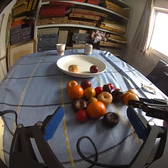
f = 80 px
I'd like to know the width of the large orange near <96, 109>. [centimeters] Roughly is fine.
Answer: 5 centimeters wide.
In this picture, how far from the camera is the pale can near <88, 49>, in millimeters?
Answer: About 595 millimeters.
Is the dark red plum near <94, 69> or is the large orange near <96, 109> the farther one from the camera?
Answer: The dark red plum.
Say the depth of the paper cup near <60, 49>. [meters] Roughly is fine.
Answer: Estimated at 0.50 meters.
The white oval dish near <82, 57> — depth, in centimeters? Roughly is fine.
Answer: Around 48 centimeters.
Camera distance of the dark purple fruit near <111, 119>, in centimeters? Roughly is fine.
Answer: The depth is 18 centimeters.
